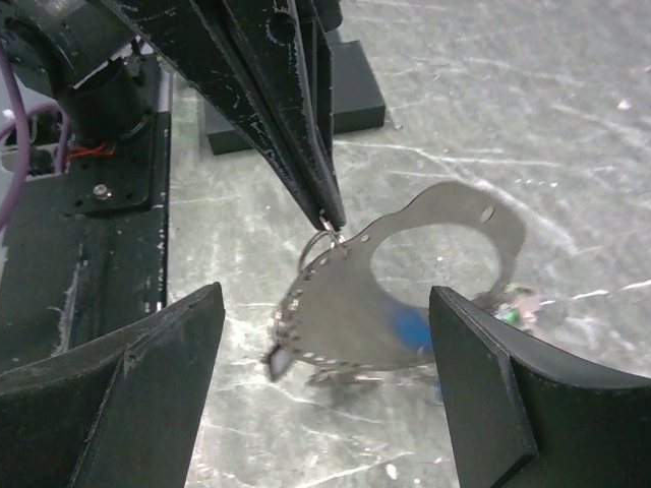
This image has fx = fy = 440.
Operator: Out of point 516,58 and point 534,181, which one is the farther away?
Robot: point 516,58
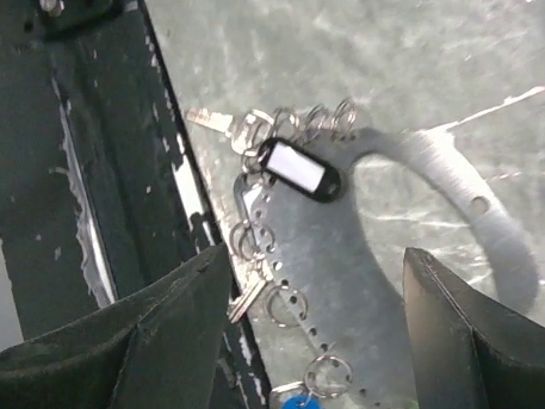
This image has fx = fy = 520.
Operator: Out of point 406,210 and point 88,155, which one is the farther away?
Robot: point 88,155
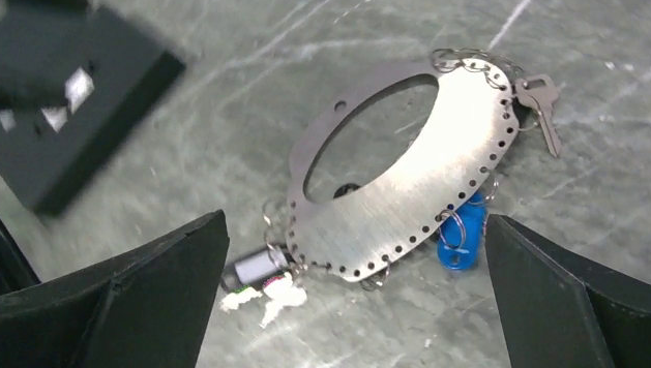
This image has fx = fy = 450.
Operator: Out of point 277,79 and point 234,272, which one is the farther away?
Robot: point 277,79
